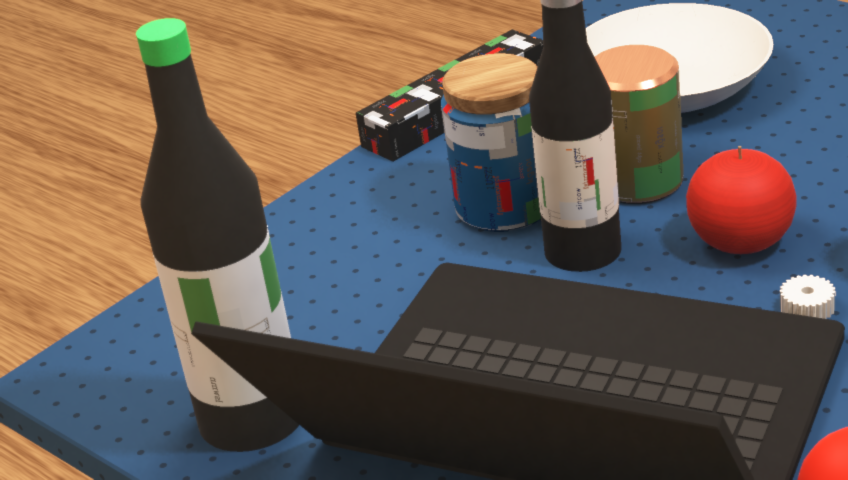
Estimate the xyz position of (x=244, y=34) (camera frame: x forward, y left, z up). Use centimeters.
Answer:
(332.5, 37.1, 42.5)

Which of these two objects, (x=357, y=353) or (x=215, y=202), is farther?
(x=215, y=202)

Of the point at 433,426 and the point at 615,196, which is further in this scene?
the point at 615,196

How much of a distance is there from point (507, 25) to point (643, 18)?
1724 mm

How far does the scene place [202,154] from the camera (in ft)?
3.25

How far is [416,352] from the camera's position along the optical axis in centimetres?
114.6

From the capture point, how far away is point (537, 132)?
117.8 cm

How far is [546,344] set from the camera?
113.6cm

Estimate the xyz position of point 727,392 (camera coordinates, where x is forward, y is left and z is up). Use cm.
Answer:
(106.6, -20.1, -10.1)

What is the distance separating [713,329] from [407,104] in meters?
0.40

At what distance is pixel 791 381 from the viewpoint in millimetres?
1069

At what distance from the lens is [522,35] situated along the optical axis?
1.50m

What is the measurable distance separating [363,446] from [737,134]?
485mm

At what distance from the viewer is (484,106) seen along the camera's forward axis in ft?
4.01

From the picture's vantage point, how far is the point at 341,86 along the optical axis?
10.089 feet

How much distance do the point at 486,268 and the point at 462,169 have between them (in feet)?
0.29

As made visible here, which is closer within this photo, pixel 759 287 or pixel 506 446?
pixel 506 446
